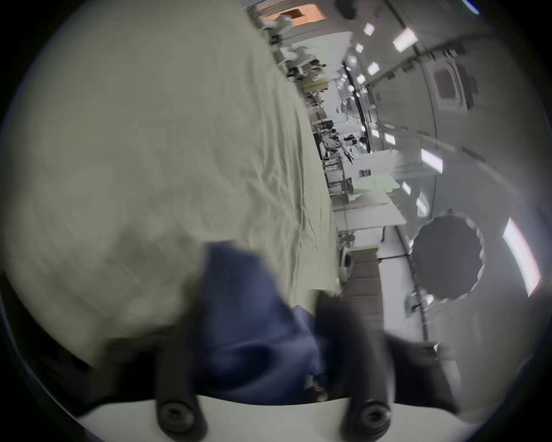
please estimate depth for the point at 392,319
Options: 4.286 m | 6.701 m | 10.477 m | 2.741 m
4.286 m
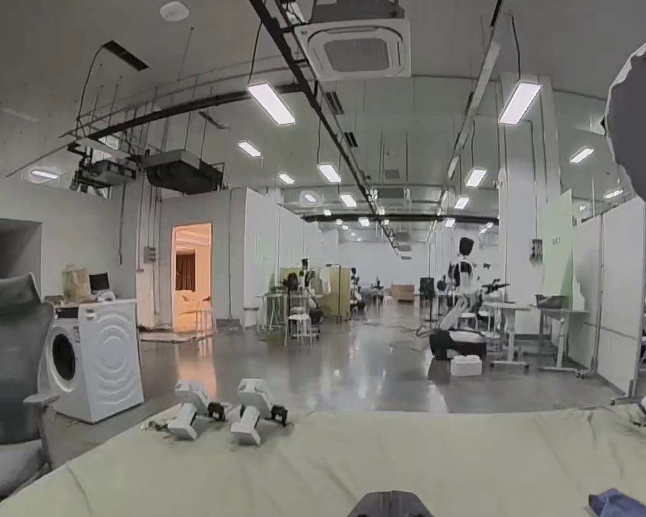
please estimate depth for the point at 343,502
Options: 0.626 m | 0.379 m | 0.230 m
0.626 m
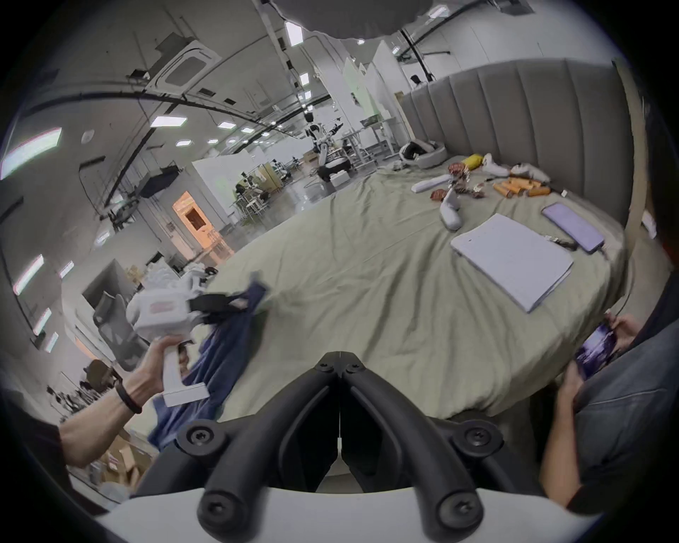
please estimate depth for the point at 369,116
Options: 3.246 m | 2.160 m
3.246 m
